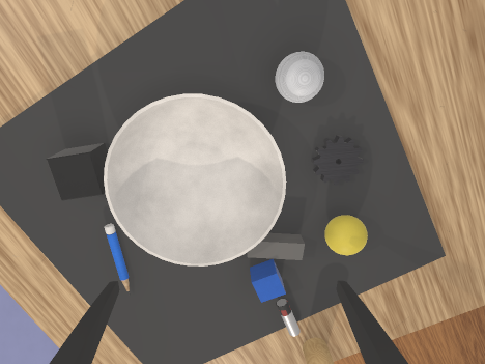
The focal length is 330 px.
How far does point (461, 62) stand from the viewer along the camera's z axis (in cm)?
33.5

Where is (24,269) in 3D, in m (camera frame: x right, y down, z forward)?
(-0.261, 0.104, 0.380)

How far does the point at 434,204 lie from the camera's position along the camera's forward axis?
381 millimetres

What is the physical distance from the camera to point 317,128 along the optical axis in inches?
13.54

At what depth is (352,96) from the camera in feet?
1.101

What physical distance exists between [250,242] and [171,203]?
0.095 meters

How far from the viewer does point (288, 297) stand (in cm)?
40.8

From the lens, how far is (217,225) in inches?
14.08

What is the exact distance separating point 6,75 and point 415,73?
1.283ft

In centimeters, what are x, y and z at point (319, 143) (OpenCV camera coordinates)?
(7.8, -3.9, 34.9)

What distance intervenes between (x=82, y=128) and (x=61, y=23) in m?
0.094

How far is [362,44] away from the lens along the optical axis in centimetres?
32.1

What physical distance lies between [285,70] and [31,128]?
0.253 meters

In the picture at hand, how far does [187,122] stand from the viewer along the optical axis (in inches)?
12.72
